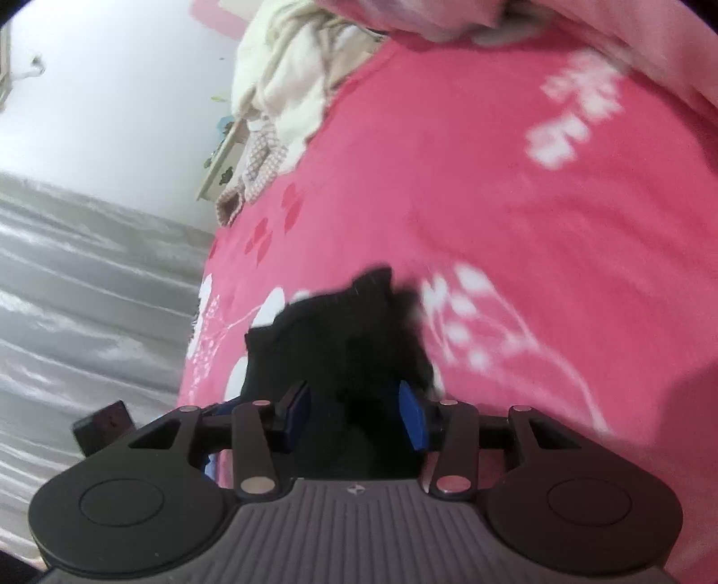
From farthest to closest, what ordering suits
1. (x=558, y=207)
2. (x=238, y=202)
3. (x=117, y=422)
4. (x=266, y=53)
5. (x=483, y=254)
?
(x=238, y=202) → (x=266, y=53) → (x=117, y=422) → (x=483, y=254) → (x=558, y=207)

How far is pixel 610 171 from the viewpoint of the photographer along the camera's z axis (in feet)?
0.327

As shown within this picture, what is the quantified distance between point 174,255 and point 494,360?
1.649 meters

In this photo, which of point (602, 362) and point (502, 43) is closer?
point (602, 362)

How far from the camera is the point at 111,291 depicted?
1.244 meters

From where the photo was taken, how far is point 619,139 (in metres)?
0.096

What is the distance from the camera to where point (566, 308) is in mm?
109

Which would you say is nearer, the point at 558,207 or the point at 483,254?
the point at 558,207

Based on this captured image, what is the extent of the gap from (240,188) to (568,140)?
0.639 m

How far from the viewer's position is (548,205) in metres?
0.125

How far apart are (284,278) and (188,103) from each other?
157.0 cm

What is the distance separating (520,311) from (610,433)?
0.063m

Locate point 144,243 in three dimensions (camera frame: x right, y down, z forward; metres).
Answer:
(-1.032, -0.303, 1.378)

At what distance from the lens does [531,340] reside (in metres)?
0.118

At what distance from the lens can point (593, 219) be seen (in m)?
0.105

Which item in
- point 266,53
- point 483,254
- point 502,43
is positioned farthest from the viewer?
point 266,53

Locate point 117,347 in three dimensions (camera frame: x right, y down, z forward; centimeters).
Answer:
(-107.3, 18.8, 121.6)

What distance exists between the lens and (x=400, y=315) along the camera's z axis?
185 mm

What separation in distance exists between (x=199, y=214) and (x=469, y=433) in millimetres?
1820

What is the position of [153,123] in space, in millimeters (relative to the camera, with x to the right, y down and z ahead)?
(-1018, -915, 1268)

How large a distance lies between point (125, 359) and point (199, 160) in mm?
1054

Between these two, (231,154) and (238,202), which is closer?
(238,202)

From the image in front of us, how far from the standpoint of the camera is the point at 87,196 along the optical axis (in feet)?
4.018
